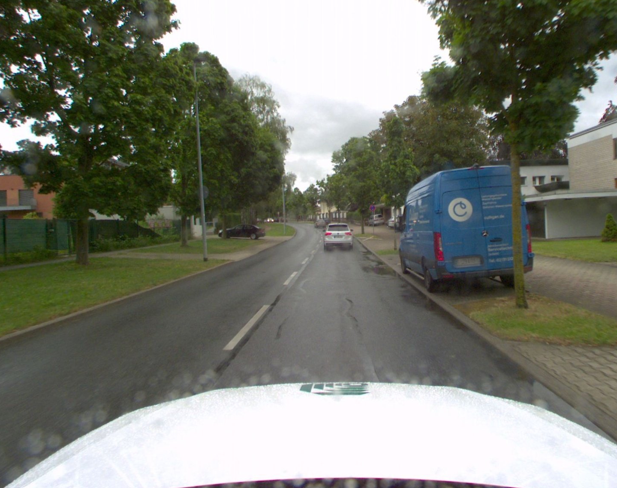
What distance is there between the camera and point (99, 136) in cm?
1440

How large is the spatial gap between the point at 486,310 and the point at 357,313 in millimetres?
2166

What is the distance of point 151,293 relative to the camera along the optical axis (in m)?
10.5

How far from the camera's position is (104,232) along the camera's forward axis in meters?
25.2

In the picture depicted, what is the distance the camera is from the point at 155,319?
7372mm

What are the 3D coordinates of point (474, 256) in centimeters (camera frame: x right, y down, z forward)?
(331, 23, 809)

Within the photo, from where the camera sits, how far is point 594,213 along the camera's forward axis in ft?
77.3

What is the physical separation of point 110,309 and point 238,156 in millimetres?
18955

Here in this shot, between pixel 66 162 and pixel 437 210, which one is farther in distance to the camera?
pixel 66 162

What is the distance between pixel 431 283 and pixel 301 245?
22.6 meters

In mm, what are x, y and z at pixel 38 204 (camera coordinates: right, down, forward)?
(-34398, -5034, 54930)

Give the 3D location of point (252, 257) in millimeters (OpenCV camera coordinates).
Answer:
(-2802, 645, 21625)

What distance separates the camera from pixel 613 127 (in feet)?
83.0

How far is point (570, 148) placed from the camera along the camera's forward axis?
3019 centimetres

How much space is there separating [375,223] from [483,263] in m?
56.5

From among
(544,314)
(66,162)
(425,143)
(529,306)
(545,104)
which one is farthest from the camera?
(425,143)

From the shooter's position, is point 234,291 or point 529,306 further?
point 234,291

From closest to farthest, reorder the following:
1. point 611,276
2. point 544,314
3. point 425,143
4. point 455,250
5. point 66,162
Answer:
1. point 544,314
2. point 455,250
3. point 611,276
4. point 66,162
5. point 425,143

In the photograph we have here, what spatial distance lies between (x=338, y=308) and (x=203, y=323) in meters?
2.50

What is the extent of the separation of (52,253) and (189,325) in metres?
16.7

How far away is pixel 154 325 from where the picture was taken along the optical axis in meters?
6.99

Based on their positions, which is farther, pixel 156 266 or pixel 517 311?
pixel 156 266

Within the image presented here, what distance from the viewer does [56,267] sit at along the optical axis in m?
16.5
